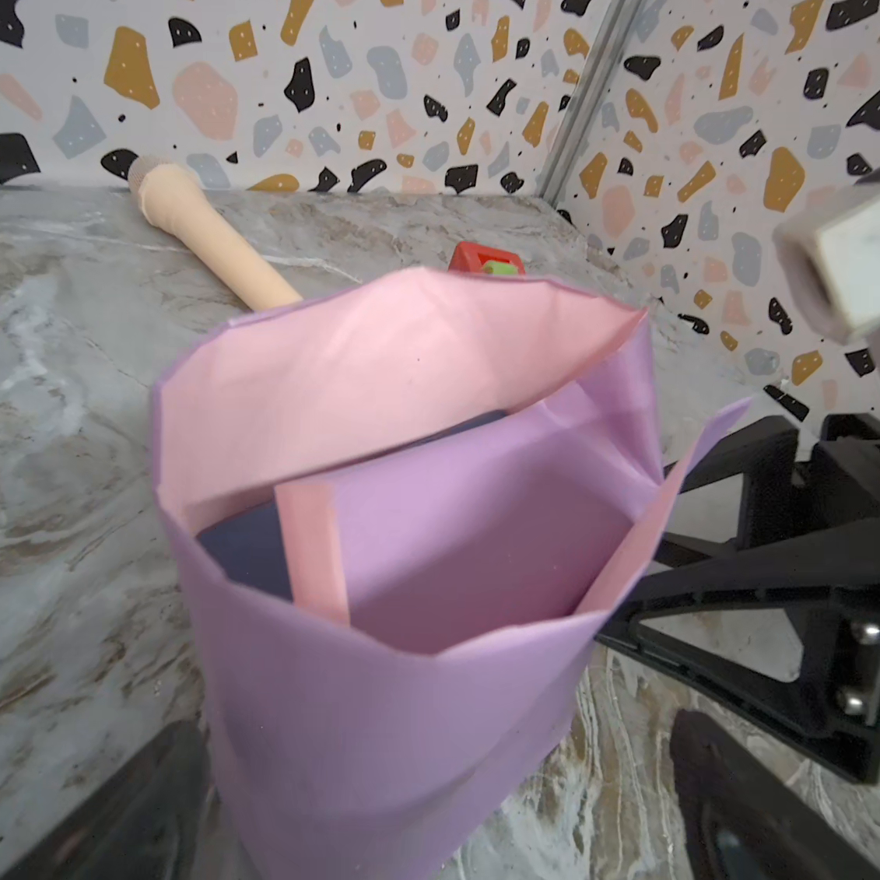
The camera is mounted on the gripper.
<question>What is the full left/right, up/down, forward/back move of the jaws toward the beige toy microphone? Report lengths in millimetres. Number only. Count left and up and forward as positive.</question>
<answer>203, 77, 381</answer>
